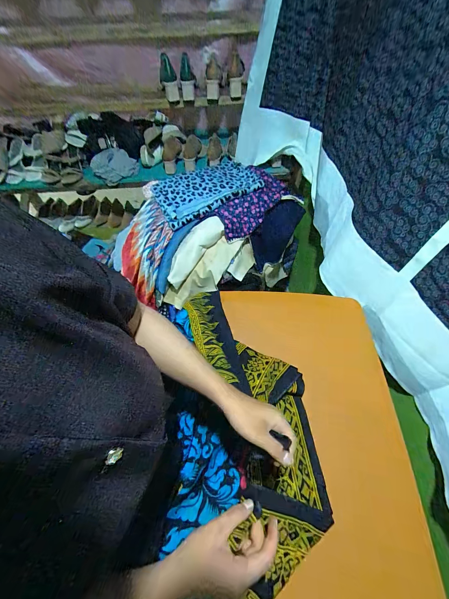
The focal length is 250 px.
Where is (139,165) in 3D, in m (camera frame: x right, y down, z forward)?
(-0.386, -0.605, 1.118)

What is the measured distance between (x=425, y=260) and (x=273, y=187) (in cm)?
55.5

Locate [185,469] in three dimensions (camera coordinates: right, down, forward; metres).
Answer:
(-0.076, 0.334, 0.484)

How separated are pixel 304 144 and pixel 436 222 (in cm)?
79.2

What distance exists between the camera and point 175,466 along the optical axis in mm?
474

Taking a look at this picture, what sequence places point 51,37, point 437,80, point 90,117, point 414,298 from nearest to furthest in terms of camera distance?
1. point 437,80
2. point 414,298
3. point 51,37
4. point 90,117

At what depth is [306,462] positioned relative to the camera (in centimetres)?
49.4

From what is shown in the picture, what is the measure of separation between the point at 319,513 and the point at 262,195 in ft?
2.82

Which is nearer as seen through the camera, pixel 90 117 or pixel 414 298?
pixel 414 298

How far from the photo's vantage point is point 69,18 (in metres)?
0.75

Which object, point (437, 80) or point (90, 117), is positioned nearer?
point (437, 80)

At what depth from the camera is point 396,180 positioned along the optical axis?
50.6cm

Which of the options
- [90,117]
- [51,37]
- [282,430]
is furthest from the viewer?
[90,117]

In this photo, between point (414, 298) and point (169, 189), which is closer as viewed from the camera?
point (414, 298)

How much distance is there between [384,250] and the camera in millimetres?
579

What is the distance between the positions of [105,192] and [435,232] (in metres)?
1.62

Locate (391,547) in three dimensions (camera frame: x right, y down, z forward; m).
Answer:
(0.306, 0.454, 0.452)

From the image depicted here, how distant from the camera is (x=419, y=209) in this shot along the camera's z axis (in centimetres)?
47.9

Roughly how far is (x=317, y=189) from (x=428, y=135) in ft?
2.01

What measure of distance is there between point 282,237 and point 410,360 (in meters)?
0.58

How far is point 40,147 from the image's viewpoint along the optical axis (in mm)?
1072

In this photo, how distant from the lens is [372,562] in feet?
1.46

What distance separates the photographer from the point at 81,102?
1.03m
